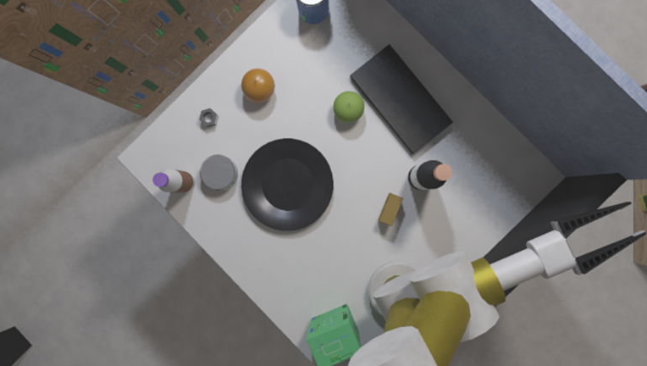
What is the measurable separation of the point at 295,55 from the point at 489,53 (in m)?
0.439

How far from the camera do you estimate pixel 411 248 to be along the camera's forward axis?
42.22 inches

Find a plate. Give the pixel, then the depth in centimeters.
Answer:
(287, 184), 108.0 centimeters

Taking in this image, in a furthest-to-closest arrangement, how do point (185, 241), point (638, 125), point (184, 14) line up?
point (185, 241) → point (184, 14) → point (638, 125)

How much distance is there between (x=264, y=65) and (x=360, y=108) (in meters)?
0.259

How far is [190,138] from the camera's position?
109.4 cm

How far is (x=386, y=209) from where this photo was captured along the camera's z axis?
3.390ft

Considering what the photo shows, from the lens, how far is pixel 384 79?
41.90 inches

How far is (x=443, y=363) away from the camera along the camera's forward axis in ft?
2.007

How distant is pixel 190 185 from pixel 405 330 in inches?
25.29

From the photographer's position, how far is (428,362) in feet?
1.876

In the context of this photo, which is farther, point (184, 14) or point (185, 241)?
point (185, 241)

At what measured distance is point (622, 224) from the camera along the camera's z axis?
176.8 cm

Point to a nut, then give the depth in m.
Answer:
(205, 113), 1.082 m

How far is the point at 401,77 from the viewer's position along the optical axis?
1063mm

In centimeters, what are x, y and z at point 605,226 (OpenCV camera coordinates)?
(107.8, 16.7, 176.9)

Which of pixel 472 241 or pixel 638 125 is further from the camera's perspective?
pixel 472 241

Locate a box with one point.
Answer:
(333,337)

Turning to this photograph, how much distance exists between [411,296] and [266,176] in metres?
0.446

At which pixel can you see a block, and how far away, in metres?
(390, 209), 1.033 metres

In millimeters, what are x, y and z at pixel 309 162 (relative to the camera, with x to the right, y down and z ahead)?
(-34, -49, 1076)
